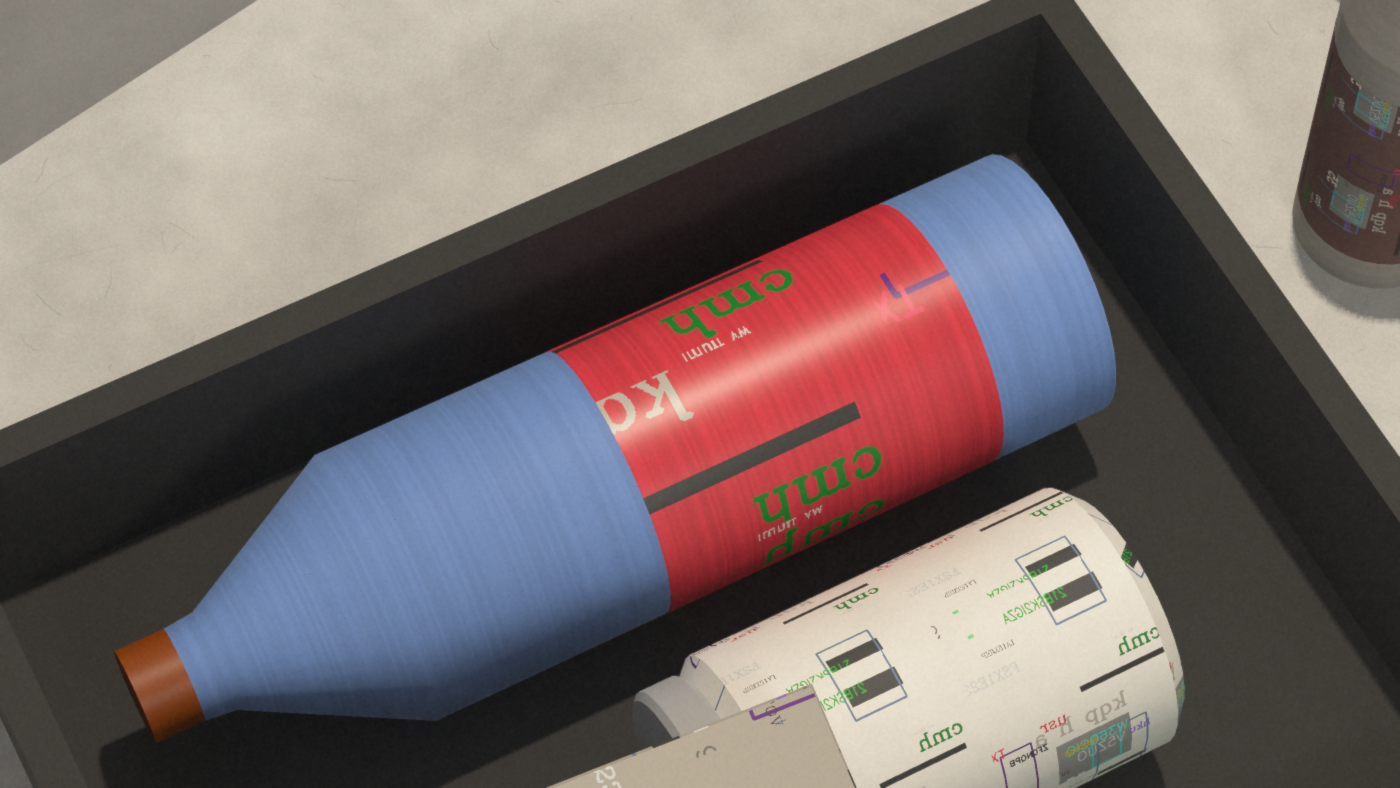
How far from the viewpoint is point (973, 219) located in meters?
1.110

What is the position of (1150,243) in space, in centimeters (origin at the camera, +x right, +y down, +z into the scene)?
(14.4, -4.8, 116.4)

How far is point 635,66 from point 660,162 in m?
0.118

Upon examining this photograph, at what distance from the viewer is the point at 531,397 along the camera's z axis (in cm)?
108.2

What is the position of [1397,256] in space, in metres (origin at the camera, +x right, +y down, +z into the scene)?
(0.227, -0.045, 1.185)

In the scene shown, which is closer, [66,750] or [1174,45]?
[66,750]

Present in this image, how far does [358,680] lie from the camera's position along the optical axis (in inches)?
42.04

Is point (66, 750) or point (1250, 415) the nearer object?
point (66, 750)

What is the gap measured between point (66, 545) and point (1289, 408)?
382 mm

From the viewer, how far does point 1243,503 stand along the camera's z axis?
1.158 metres

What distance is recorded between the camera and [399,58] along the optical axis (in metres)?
1.254

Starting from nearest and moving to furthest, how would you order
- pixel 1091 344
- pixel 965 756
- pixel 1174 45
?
pixel 965 756 < pixel 1091 344 < pixel 1174 45

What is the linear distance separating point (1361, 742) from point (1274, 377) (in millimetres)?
115

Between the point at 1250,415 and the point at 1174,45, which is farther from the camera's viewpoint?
the point at 1174,45

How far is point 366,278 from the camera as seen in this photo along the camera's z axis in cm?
112.0

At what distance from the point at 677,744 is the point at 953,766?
0.329 feet

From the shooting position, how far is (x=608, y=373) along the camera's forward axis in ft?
3.558

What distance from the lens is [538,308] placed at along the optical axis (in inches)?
45.82

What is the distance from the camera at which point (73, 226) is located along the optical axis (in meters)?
1.220

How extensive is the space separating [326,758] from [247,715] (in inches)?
1.15

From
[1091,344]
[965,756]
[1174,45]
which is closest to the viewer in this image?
[965,756]

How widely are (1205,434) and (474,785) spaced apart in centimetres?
26.2

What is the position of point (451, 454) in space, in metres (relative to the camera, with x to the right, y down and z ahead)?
(-0.073, 0.018, 1.070)
